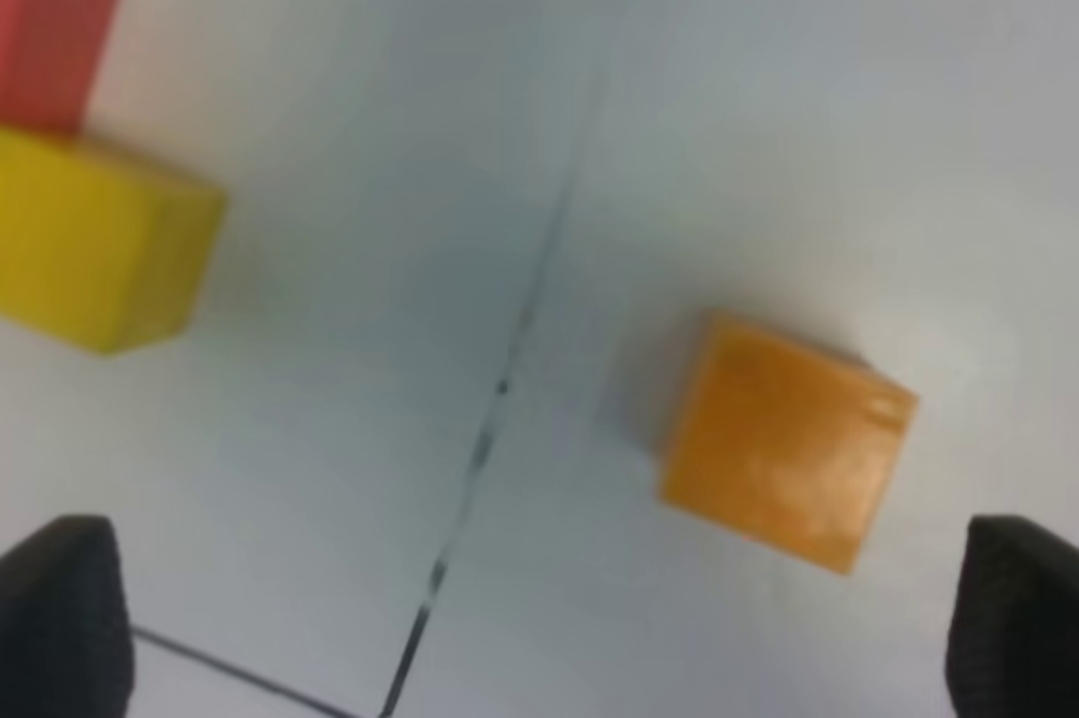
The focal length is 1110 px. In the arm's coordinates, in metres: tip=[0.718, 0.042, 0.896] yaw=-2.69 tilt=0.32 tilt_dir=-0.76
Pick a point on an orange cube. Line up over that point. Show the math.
Orange cube: pixel (791, 432)
Going straight down, the gripper lands at: (600, 336)
Gap right in the picture ≈ 0.041 m
Gap up in the picture ≈ -0.014 m
Picture right, in the arm's axes = (cos(yaw), sin(yaw)) = (cos(-2.69), sin(-2.69)) = (-0.900, -0.436)
Picture up, in the arm's axes = (-sin(yaw), cos(yaw)) = (0.436, -0.900)
Move = gap right * picture right + gap up * picture up = 0.041 * (-0.900, -0.436) + (-0.014) * (0.436, -0.900) = (-0.043, -0.005) m
Target = tip + move = (0.718, 0.042) + (-0.043, -0.005) = (0.675, 0.037) m
Length of the move = sqrt((-0.043)^2 + (-0.005)^2) = 0.043 m
Lined up before moving (within 0.02 m)? 0.043 >= 0.02, so no
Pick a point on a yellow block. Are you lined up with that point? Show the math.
Yellow block: pixel (85, 241)
Going straight down, the gripper lands at: (600, 336)
Gap right in the picture ≈ -0.110 m
Gap up in the picture ≈ 0.028 m
Picture right, in the arm's axes = (cos(yaw), sin(yaw)) = (cos(-2.69), sin(-2.69)) = (-0.900, -0.436)
Picture up, in the arm's axes = (-sin(yaw), cos(yaw)) = (0.436, -0.900)
Move = gap right * picture right + gap up * picture up = -0.110 * (-0.900, -0.436) + 0.028 * (0.436, -0.900) = (0.111, 0.023) m
Target = tip + move = (0.718, 0.042) + (0.111, 0.023) = (0.829, 0.065) m
Length of the move = sqrt(0.111^2 + 0.023^2) = 0.113 m
Lined up (within 0.02 m)? 0.113 >= 0.02, so no
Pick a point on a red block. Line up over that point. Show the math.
Red block: pixel (15, 21)
Going straight down, the gripper lands at: (600, 336)
Gap right in the picture ≈ -0.128 m
Gap up in the picture ≈ 0.075 m
Picture right, in the arm's axes = (cos(yaw), sin(yaw)) = (cos(-2.69), sin(-2.69)) = (-0.900, -0.436)
Picture up, in the arm's axes = (-sin(yaw), cos(yaw)) = (0.436, -0.900)
Move = gap right * picture right + gap up * picture up = -0.128 * (-0.900, -0.436) + 0.075 * (0.436, -0.900) = (0.148, -0.012) m
Target = tip + move = (0.718, 0.042) + (0.148, -0.012) = (0.866, 0.030) m
Length of the move = sqrt(0.148^2 + (-0.012)^2) = 0.148 m
Lined up before moving (within 0.02 m)? 0.148 >= 0.02, so no
